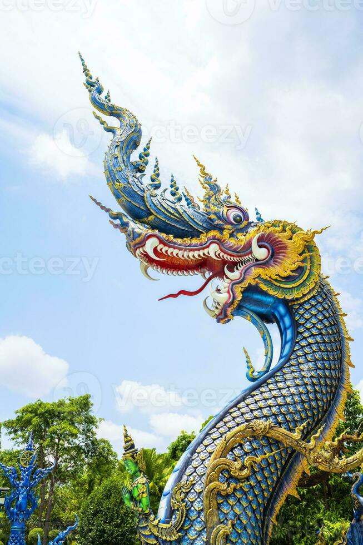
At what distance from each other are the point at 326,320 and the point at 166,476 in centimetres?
905

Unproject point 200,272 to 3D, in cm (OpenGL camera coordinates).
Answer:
(25, 0, -612)

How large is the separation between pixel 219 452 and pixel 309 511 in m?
5.08

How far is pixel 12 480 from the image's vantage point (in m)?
5.41

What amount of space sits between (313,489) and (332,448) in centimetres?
471

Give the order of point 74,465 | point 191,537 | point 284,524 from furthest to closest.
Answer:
point 74,465 → point 284,524 → point 191,537

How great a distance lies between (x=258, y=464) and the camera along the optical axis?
4.74 metres

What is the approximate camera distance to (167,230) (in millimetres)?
6016

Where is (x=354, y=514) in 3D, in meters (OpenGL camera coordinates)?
(1.77, -2.48, -4.75)

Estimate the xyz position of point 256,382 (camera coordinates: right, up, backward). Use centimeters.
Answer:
(87, -127, -538)

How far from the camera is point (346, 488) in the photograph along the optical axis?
8.77 meters

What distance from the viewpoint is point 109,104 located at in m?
6.76

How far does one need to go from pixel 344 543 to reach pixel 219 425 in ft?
5.43

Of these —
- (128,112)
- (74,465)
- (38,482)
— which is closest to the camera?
(38,482)

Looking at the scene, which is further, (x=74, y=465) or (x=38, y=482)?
(x=74, y=465)

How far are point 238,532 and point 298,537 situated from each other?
4764 mm

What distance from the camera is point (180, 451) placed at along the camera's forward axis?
14.6 m

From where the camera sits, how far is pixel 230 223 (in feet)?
19.6

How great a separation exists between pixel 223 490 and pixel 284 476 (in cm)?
89

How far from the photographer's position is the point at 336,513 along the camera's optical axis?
26.7 feet

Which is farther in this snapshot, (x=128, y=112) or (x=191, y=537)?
(x=128, y=112)

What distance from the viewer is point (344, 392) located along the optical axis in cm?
546
